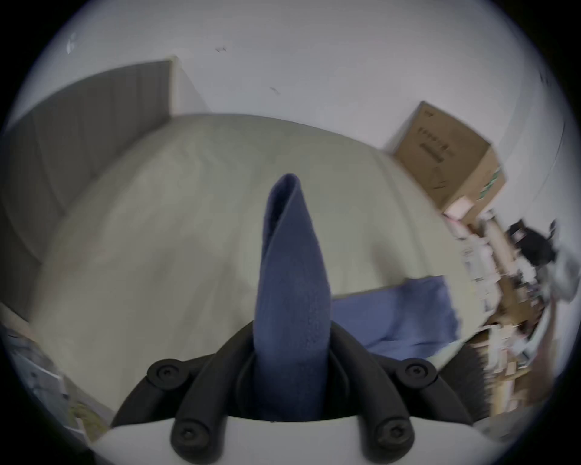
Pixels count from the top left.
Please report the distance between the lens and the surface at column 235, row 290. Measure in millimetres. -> 236 mm
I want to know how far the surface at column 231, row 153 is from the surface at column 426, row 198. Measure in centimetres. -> 102.6 cm
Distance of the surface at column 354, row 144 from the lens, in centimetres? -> 91.8 cm
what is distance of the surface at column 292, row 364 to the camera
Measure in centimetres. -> 6.2 cm
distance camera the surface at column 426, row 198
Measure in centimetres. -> 78.8 cm
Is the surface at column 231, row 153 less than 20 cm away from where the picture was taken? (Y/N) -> N
